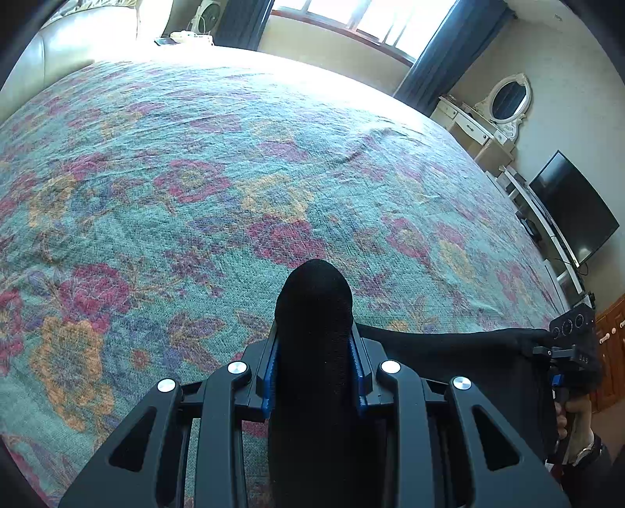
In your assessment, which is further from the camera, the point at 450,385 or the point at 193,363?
the point at 193,363

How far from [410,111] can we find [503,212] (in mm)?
761

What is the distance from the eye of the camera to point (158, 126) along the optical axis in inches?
9.57

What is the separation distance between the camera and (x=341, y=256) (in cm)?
22.3

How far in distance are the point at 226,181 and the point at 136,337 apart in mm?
170

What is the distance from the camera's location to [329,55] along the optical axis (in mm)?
1983

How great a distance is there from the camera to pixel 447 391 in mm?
63

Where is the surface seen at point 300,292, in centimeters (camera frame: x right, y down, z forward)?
(-0.6, 1.3, 10.5)

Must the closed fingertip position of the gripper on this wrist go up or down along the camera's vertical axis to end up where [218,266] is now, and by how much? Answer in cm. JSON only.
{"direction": "up", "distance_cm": 3.2}

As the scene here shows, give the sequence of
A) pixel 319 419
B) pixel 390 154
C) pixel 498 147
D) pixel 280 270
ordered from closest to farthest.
1. pixel 319 419
2. pixel 280 270
3. pixel 390 154
4. pixel 498 147

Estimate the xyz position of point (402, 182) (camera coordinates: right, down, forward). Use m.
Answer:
(0.155, -0.139, 0.382)

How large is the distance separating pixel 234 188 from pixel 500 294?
0.427 meters

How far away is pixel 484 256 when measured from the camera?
36.2 cm

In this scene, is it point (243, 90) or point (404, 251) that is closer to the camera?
point (404, 251)

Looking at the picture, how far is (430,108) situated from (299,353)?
3.288 m

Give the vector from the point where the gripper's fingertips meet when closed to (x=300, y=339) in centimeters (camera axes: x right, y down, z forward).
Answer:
(-0.5, -0.2, -3.3)

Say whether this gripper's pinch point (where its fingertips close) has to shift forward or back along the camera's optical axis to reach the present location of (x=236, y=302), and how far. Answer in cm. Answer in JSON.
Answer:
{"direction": "forward", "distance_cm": 3.0}

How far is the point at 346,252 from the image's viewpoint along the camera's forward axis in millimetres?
228

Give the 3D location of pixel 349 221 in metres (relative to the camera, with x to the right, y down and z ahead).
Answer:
(0.039, -0.044, 0.256)

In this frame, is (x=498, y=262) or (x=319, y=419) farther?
(x=498, y=262)

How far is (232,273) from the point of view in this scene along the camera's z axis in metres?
0.172

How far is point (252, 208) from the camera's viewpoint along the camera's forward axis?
0.707 ft

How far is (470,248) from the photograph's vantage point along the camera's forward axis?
350 millimetres

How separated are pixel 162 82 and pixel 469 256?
705 millimetres

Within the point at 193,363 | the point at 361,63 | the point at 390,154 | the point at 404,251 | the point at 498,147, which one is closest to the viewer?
the point at 193,363

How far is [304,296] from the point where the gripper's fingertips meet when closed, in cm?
3.4

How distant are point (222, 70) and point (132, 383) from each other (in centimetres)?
73.8
